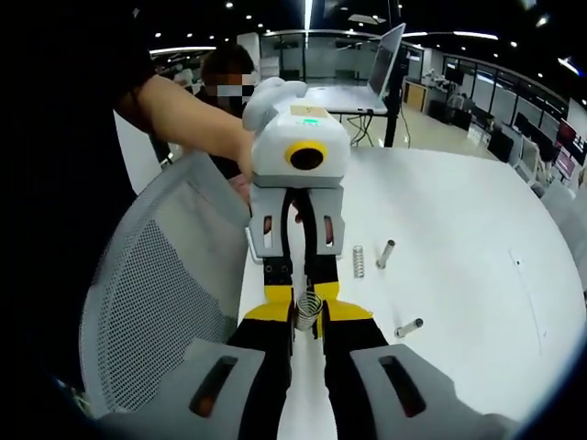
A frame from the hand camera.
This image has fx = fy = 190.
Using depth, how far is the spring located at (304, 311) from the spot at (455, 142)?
Around 4120 millimetres.

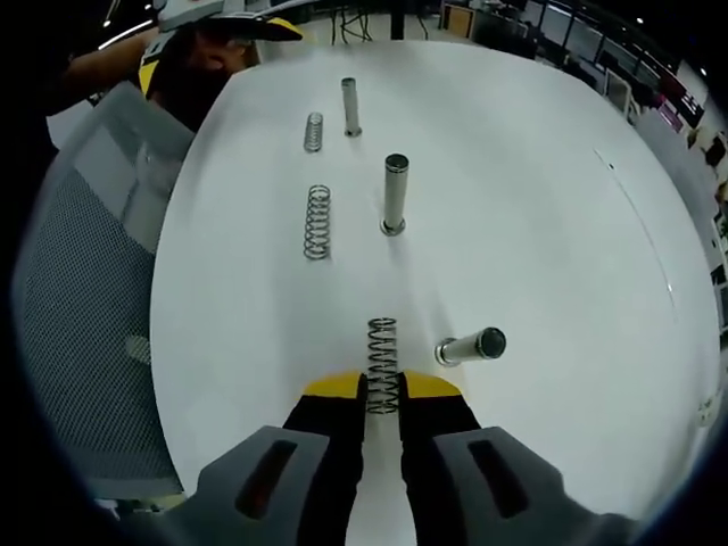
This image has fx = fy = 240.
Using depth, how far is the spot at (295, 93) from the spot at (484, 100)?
Around 257 millimetres.

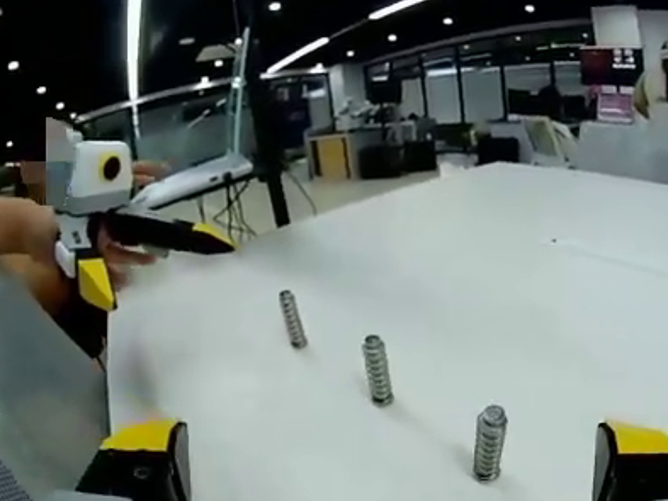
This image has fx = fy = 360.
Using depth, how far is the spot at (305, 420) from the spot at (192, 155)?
Around 5784 millimetres.

